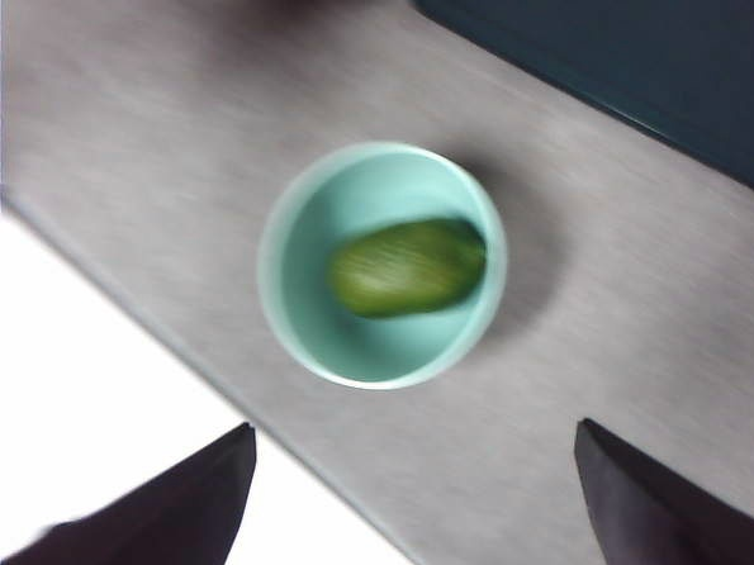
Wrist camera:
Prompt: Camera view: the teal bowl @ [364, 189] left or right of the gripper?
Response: Pretty sure it's left.

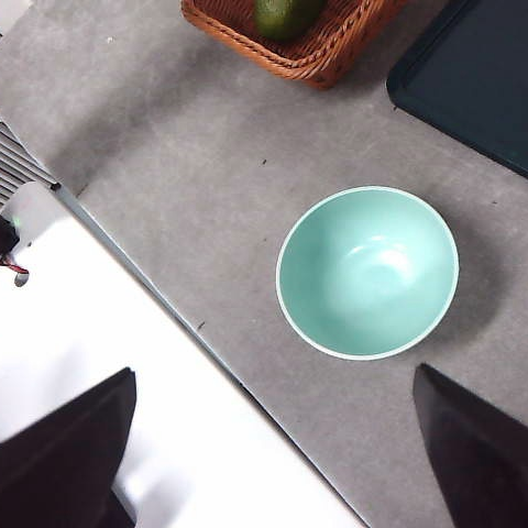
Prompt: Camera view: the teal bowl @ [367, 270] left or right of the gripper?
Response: Pretty sure it's right.

